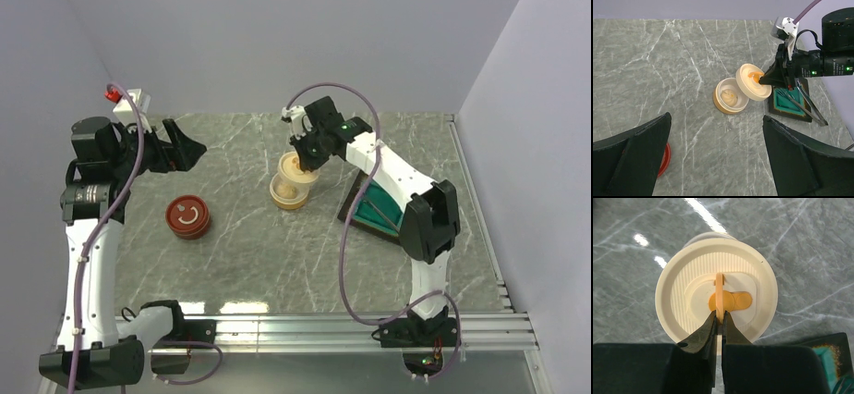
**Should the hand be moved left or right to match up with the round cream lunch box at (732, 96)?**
right

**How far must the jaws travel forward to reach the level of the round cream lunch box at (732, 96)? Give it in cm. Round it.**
26 cm

